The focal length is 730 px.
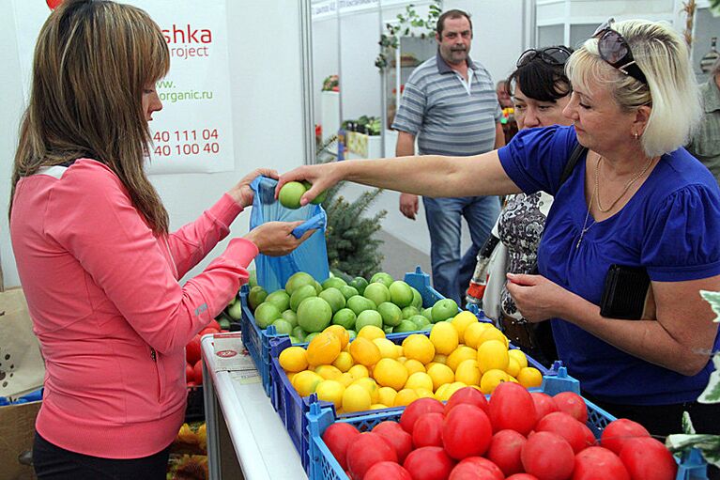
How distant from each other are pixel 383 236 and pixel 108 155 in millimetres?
6929

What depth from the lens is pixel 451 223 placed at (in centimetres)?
482

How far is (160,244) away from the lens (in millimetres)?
1684

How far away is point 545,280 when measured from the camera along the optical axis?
1721 millimetres

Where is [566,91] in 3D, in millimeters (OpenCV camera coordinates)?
(682, -490, 2414)

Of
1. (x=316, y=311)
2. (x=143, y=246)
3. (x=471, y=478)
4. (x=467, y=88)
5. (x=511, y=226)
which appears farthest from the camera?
(x=467, y=88)

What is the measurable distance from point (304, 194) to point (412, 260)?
5.16m

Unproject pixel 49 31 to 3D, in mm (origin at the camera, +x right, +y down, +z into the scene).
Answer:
(-641, -430, 1510)

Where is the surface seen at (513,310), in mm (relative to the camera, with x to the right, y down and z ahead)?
(494, 227, 2359)

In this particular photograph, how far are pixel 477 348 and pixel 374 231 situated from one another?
2.12 metres

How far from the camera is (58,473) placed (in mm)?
1658

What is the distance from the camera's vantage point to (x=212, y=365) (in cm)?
204

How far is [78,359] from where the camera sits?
1.59m

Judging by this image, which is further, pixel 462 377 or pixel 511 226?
pixel 511 226

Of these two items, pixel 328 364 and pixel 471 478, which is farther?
pixel 328 364

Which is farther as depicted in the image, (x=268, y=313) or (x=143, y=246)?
(x=268, y=313)

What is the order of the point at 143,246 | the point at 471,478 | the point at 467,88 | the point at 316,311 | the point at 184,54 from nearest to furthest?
the point at 471,478, the point at 143,246, the point at 316,311, the point at 184,54, the point at 467,88

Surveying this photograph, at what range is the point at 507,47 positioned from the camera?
6879 millimetres

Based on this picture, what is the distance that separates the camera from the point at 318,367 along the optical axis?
5.23ft

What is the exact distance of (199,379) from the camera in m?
2.46

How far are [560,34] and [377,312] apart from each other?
15.6 ft

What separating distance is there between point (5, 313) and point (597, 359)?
2.32 meters

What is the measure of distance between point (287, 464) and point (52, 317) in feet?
1.96
